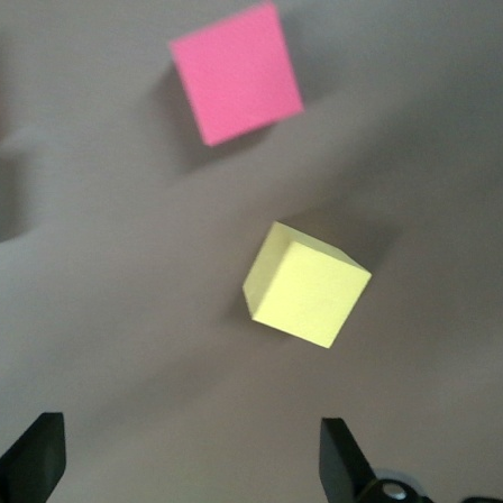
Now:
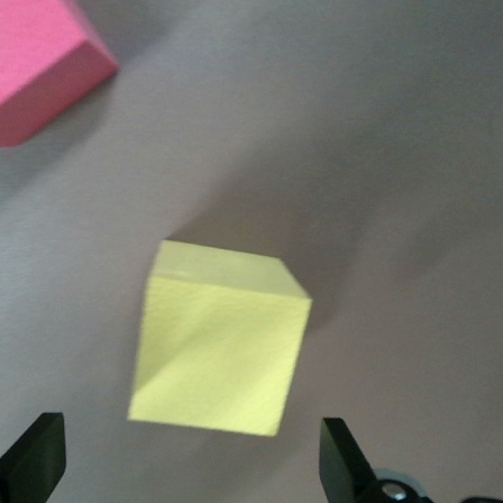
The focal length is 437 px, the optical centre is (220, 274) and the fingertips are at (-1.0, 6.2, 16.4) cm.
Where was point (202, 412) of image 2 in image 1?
[293, 325]
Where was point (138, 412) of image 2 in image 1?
[258, 317]
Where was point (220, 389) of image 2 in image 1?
[307, 314]
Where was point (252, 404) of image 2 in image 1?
[321, 327]
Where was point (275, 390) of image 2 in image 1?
[336, 321]
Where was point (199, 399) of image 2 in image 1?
[293, 317]
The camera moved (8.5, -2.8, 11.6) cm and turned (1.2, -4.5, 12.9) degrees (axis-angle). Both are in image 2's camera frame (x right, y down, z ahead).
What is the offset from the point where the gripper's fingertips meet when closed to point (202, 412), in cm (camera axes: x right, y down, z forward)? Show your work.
In image 1: (293, 325)
Lens distortion: small
Corrected for the turn = (293, 325) rotated by (-1.2, 4.5, -12.9) degrees = (340, 313)
Parallax in x = 340 - 202 = 138 px
Pixels from centre = 340 - 220 = 120 px
Depth = (focal length × move right - pixels from centre × move ahead) / parallax = (437 × 8.5 - 120 × 11.6) / 138 = (3714.5 - 1392) / 138 = 2322.5 / 138 = 16.8 cm
Right of the camera = (x - centre x) × depth / focal length = (202 - 220) × 16.8 / 437 = -0.7 cm
Down from the camera = (y - centre y) × depth / focal length = (412 - 274) × 16.8 / 437 = 5.3 cm
Offset = (right, down, depth) - fingertips = (-0.7, 5.3, 16.8) - (-1.0, 6.2, 16.4) = (0.3, -0.9, 0.4) cm
Is that point where the fingertips would close? yes
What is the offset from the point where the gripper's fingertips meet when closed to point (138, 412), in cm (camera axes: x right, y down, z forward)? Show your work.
In image 1: (258, 317)
Lens distortion: small
Corrected for the turn = (258, 317) rotated by (-1.2, 4.5, -12.9) degrees = (303, 313)
Parallax in x = 303 - 138 = 165 px
Pixels from centre = 303 - 220 = 83 px
Depth = (focal length × move right - pixels from centre × move ahead) / parallax = (437 × 8.5 - 83 × 11.6) / 165 = (3714.5 - 962.8) / 165 = 2751.7 / 165 = 16.7 cm
Right of the camera = (x - centre x) × depth / focal length = (138 - 220) × 16.7 / 437 = -3.1 cm
Down from the camera = (y - centre y) × depth / focal length = (412 - 274) × 16.7 / 437 = 5.3 cm
Offset = (right, down, depth) - fingertips = (-3.1, 5.3, 16.7) - (-1.0, 6.2, 16.4) = (-2.1, -0.9, 0.3) cm
Is that point where the fingertips would close? maybe
